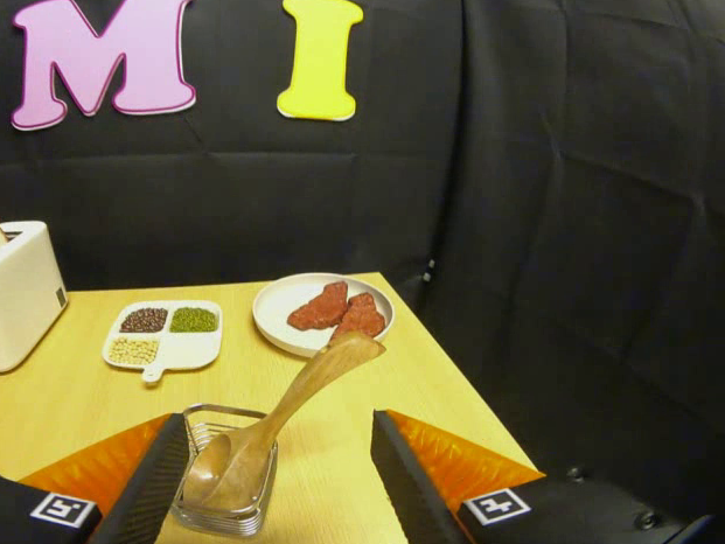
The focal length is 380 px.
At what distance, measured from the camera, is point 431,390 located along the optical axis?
40.6 centimetres

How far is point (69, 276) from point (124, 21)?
0.561 meters

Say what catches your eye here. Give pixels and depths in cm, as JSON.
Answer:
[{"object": "slanted spoon", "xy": [288, 408], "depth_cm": 21.7}, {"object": "holder", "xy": [246, 524], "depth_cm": 18.8}]

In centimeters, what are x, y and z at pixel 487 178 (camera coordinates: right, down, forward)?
(29.6, -23.5, 80.7)

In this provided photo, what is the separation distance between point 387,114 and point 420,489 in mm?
773

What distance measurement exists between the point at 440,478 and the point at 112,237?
0.690 metres

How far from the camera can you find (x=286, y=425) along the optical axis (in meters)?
0.339

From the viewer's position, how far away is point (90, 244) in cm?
55.6

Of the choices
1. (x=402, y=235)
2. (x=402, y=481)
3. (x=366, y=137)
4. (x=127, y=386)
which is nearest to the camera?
(x=402, y=481)

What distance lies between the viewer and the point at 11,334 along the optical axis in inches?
11.95

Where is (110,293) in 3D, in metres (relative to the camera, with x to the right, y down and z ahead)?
(-0.416, 0.048, 0.523)

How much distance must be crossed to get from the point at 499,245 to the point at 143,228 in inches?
29.37

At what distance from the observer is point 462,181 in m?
0.860

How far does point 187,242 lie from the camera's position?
2.128 feet

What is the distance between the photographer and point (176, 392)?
1.178 ft

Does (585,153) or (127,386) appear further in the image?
(585,153)

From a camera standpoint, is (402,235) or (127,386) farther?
(402,235)

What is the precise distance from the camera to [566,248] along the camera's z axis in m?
0.687
